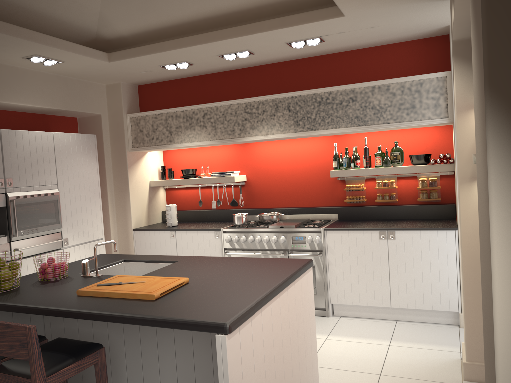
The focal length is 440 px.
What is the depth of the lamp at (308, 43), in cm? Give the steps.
Edge pixels: (290, 46), (323, 40)
Real size ~ 34.4 cm
Size in pixels = sqrt((323 - 290)**2 + (46 - 40)**2) = 34 px
Distance from the camera = focal length * real size / size in pixels = 440 * 34.4 / 34 = 445.2 cm
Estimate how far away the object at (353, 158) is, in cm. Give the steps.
Edge pixels: (353, 146), (353, 168)
Real size ~ 27.7 cm
Size in pixels = 168 - 146 = 22 px
Distance from the camera = focal length * real size / size in pixels = 440 * 27.7 / 22 = 554.0 cm
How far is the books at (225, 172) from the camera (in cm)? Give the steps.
Edge pixels: (211, 173), (239, 172)
Real size ~ 39.8 cm
Size in pixels = sqrt((239 - 211)**2 + (173 - 172)**2) = 28 px
Distance from the camera = focal length * real size / size in pixels = 440 * 39.8 / 28 = 625.4 cm
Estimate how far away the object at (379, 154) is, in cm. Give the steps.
Edge pixels: (379, 145), (379, 167)
Real size ~ 26.2 cm
Size in pixels = 167 - 145 = 22 px
Distance from the camera = focal length * real size / size in pixels = 440 * 26.2 / 22 = 524.0 cm
